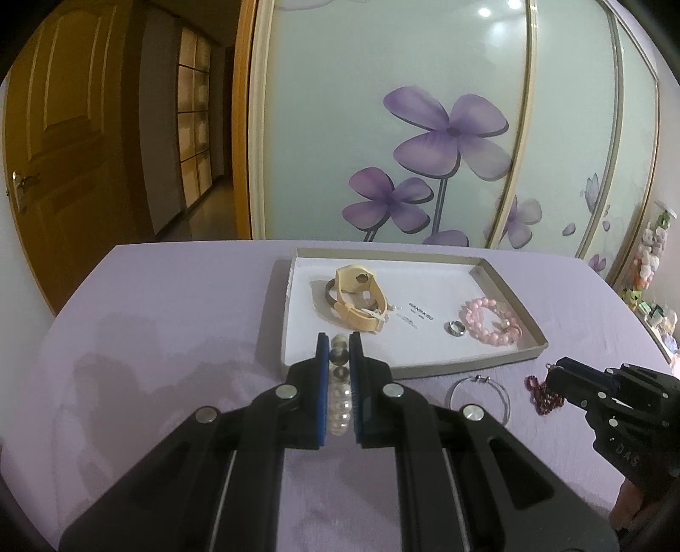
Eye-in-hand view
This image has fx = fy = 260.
> What's the depth of the surface at 268,337 in this frame?
Approx. 25.3 cm.
> Let me know the depth of the surface at 406,183.
Approx. 71.0 cm.
> Give me the range from the camera to the surface at 186,189.
Approx. 223.5 cm.
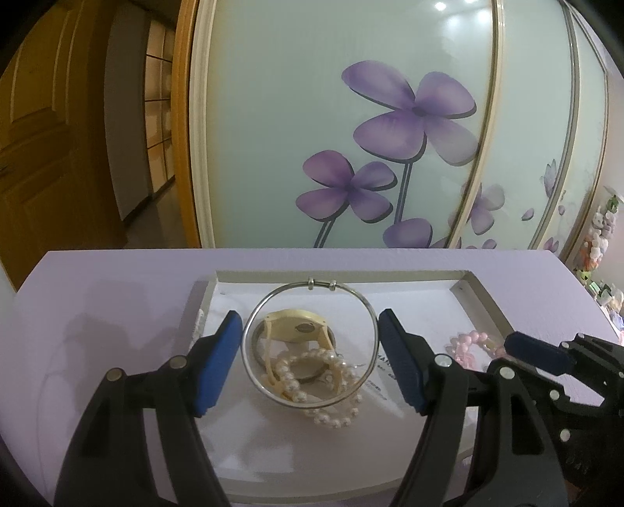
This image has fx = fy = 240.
> What's the depth of the surface at 499,211 in this frame?
Approx. 78.2 cm.
> Let me know the depth of the surface at 135,325.
Approx. 17.6 cm.
> Give me the range from the camera to the surface at 172,307.
Approx. 20.3 cm.
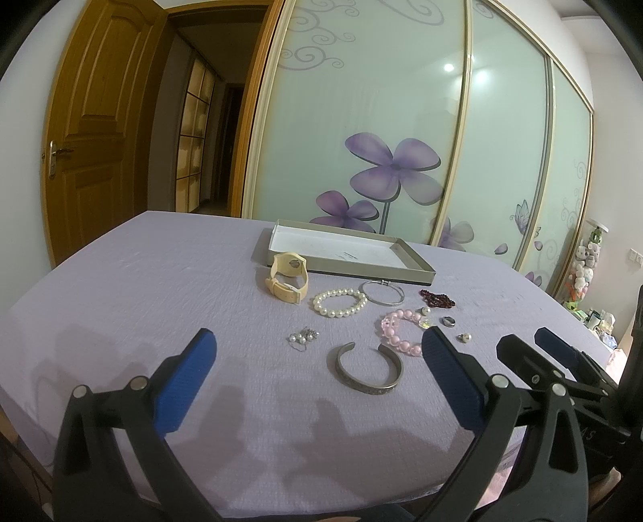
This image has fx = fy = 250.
> What's the depth of the surface at 318,147 in this frame?
Approx. 84.3 cm.
> Let me know the depth of the surface at 482,231.
Approx. 111.7 cm.
> Give me the range from the camera to the surface at 506,296.
Approx. 44.6 cm.
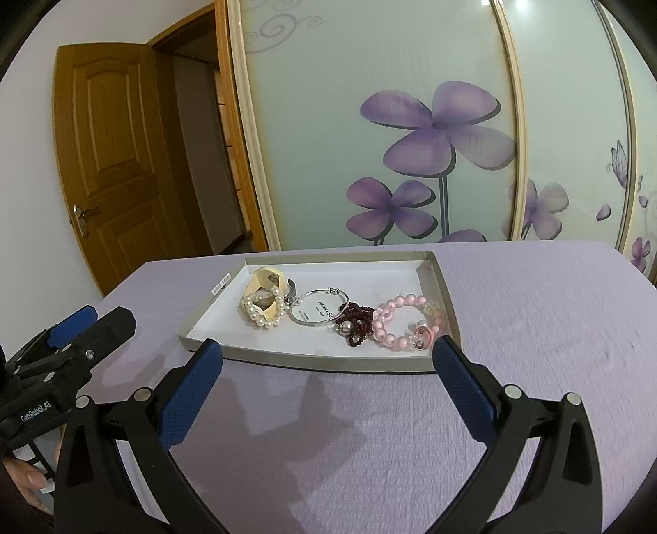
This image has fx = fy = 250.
> What's the depth of the surface at 408,430 in this frame?
Approx. 15.6 cm.
> Let me know the depth of the surface at 223,149.
Approx. 227.3 cm.
> Give me the range from the camera to the surface at 214,212.
Approx. 213.4 cm.
